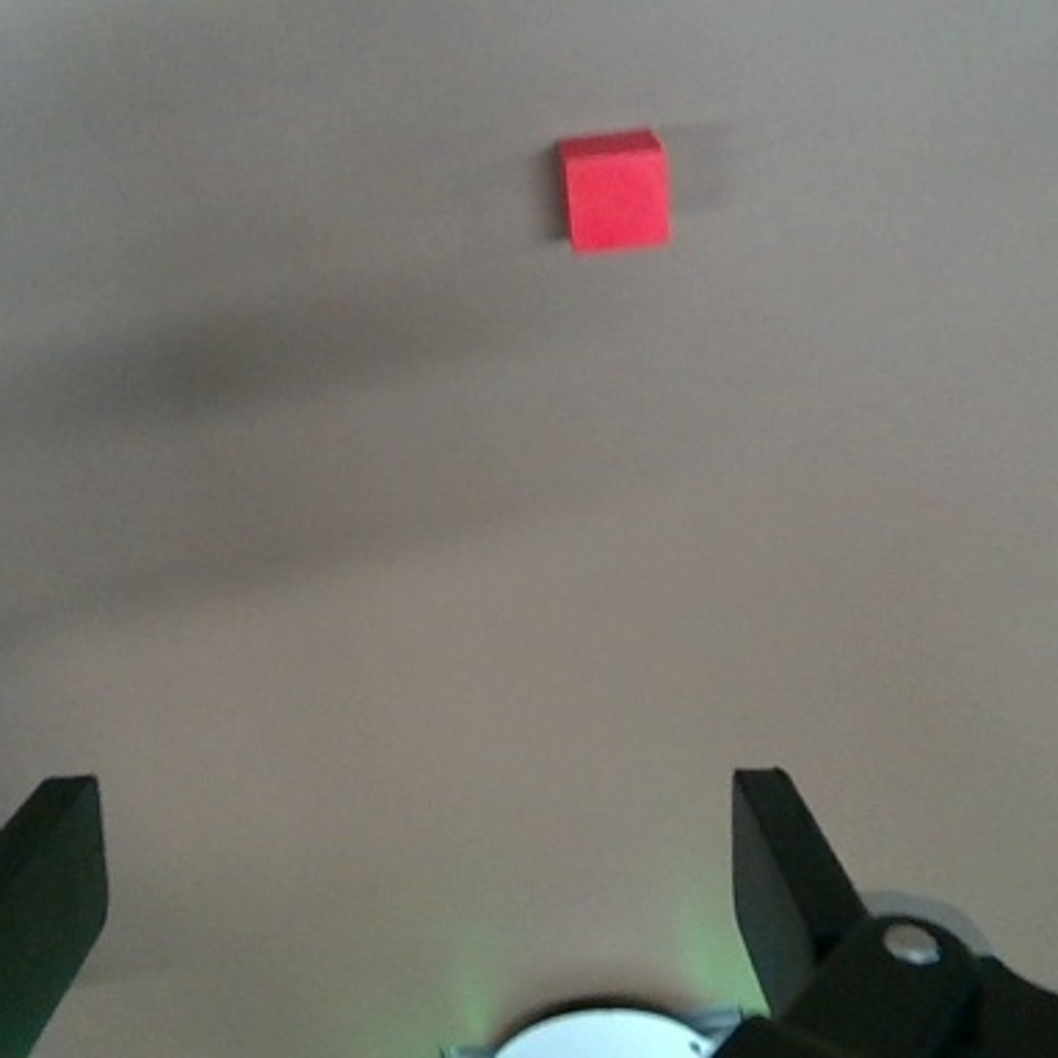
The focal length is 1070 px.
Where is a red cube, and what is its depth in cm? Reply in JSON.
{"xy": [614, 172], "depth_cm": 38.1}
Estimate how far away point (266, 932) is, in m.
0.611
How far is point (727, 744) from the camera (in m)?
0.549
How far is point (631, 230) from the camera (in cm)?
38.8
